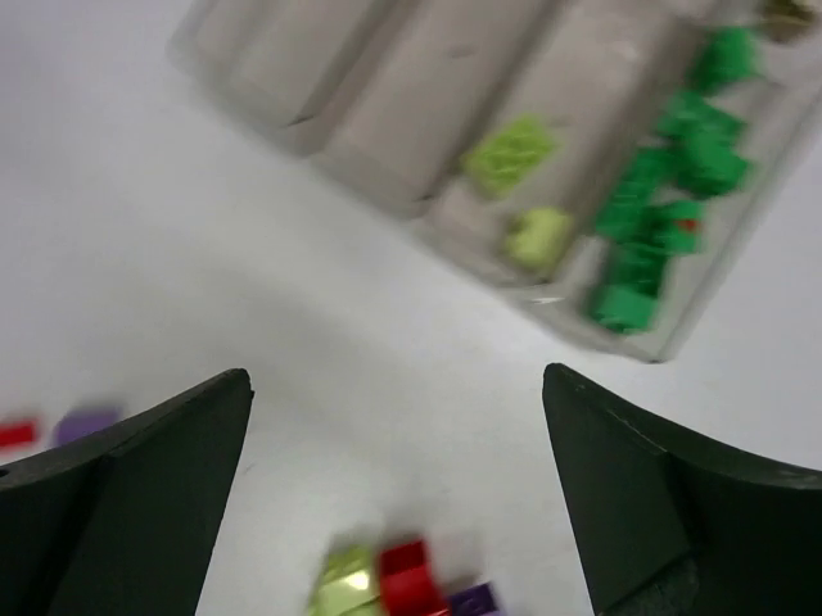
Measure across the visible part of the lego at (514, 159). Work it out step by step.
Actual size ~ 3.2 cm
Edge pixels: (492, 135), (527, 174)
Size in the image = sqrt((527 - 492)**2 + (174 - 135)**2) = 52 px
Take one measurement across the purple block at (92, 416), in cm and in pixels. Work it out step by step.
Actual size ~ 3.9 cm
Edge pixels: (54, 432), (117, 407)
Size in the image = sqrt((117 - 54)**2 + (432 - 407)**2) = 68 px
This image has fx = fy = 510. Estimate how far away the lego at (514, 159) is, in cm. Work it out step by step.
Depth = focal length * actual size / size in the image = 510 * 3.2 / 52 = 31.4 cm
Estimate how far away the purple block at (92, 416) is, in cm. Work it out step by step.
Depth = focal length * actual size / size in the image = 510 * 3.9 / 68 = 29.2 cm
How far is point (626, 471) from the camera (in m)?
0.091
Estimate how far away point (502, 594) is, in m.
0.332
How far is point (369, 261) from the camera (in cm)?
32.6
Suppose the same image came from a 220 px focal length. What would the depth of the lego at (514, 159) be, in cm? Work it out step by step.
Depth = focal length * actual size / size in the image = 220 * 3.2 / 52 = 13.5 cm
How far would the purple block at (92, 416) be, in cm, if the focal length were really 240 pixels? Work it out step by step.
Depth = focal length * actual size / size in the image = 240 * 3.9 / 68 = 13.8 cm
